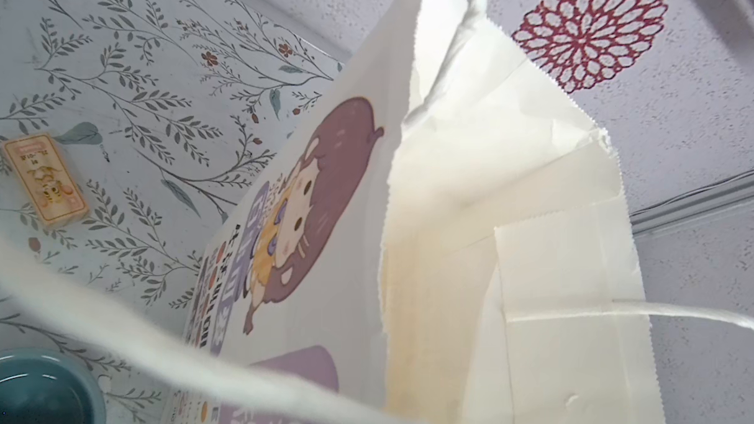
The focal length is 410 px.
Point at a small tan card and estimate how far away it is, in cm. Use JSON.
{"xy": [35, 158], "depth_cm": 28.7}
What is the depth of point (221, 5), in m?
0.42
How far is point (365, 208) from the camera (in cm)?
11.4
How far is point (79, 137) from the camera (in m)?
0.32
